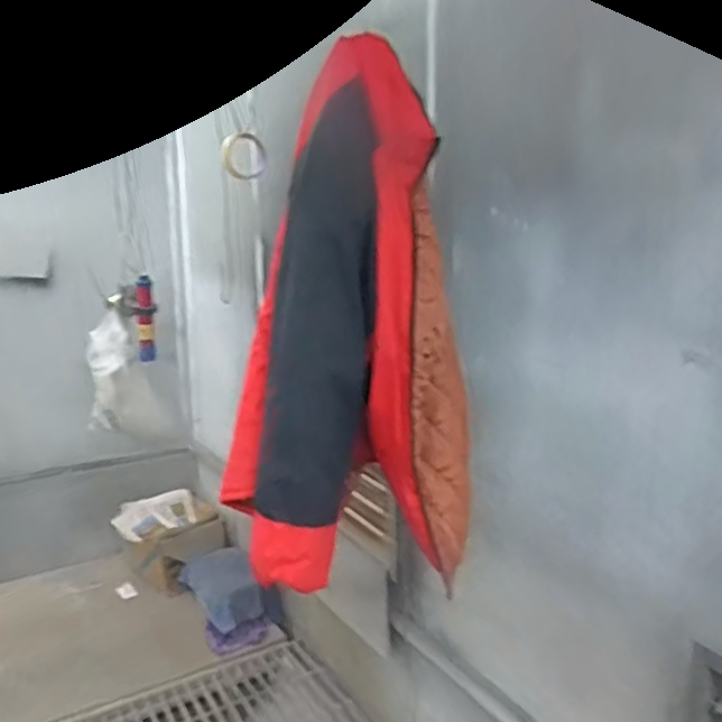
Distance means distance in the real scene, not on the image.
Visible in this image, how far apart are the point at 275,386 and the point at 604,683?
2.872ft

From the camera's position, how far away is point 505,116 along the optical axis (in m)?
1.480

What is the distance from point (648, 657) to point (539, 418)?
0.464 m

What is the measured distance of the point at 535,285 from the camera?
4.333ft

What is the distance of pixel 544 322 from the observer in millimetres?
1320

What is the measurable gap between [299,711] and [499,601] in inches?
38.68

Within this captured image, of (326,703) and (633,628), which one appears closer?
(633,628)

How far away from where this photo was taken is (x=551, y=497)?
139.4 cm

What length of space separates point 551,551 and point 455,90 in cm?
102.7

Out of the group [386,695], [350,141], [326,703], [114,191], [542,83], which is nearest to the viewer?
[350,141]

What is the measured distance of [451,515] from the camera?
44.00 inches

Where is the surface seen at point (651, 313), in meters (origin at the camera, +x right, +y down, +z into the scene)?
(0.478, -0.078, 1.149)

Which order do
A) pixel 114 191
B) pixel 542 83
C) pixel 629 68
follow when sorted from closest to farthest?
pixel 629 68 → pixel 542 83 → pixel 114 191

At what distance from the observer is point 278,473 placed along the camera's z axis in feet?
3.385

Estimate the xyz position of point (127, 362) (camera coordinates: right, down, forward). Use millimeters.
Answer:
(-812, 6, 2431)

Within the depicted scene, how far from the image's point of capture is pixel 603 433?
4.087 ft

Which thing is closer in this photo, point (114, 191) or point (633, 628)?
point (633, 628)

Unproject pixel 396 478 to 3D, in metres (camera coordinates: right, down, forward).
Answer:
(0.054, 0.179, 1.070)

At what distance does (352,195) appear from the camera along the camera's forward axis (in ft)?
3.225

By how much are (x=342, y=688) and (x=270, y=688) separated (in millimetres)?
234

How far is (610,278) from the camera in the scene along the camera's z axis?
3.978ft

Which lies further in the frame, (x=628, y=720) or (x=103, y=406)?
(x=103, y=406)

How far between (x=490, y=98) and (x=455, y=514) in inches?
35.84
